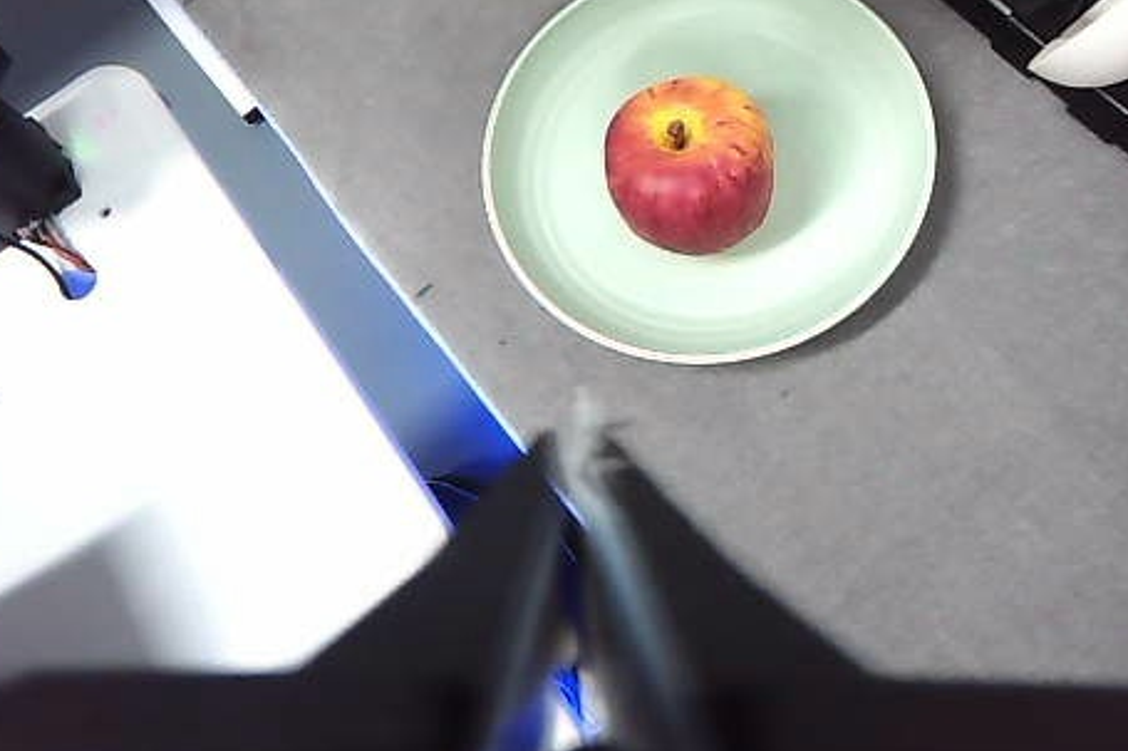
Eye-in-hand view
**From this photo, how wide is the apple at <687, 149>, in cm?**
About 6.8 cm.

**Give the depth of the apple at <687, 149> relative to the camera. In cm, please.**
About 44.9 cm.

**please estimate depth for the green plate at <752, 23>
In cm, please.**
About 53.1 cm.

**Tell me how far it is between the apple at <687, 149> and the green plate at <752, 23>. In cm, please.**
About 11.3 cm.

